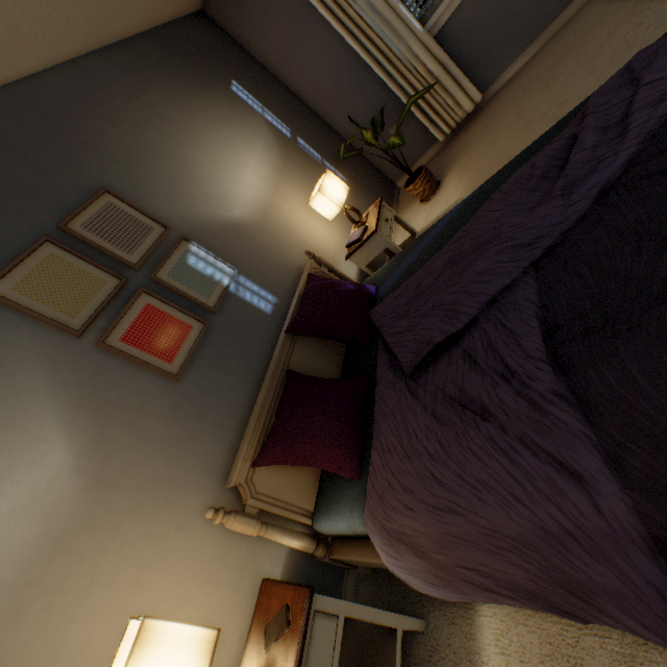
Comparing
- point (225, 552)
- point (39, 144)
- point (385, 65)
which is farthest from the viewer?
point (385, 65)

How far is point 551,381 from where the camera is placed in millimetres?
845

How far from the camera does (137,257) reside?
1629mm

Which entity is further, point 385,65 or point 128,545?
point 385,65

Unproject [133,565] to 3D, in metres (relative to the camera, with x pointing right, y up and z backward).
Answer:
(-0.69, -0.80, -1.15)

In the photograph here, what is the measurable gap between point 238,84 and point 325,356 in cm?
253

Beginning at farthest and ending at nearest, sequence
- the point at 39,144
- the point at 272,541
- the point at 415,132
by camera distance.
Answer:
1. the point at 415,132
2. the point at 39,144
3. the point at 272,541

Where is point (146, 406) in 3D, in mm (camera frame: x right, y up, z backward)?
(-777, -305, -1385)

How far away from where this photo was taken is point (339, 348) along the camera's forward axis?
2.07 metres

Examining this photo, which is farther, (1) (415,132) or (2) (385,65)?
(1) (415,132)

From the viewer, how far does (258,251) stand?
2145 millimetres

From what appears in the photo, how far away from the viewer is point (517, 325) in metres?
1.04

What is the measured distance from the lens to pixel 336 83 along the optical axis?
10.7ft

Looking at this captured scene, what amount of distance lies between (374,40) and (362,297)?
245 centimetres

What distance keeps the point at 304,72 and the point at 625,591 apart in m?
4.09

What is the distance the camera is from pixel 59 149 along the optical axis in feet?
5.40

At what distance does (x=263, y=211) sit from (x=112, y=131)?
3.03 feet

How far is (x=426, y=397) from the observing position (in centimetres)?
118

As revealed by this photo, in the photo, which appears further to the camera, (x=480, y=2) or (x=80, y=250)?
(x=480, y=2)

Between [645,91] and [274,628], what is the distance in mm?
2071

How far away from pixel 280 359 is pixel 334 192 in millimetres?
1324

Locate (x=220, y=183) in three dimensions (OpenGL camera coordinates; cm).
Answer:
(-75, 99, -220)

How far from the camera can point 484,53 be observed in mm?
2902
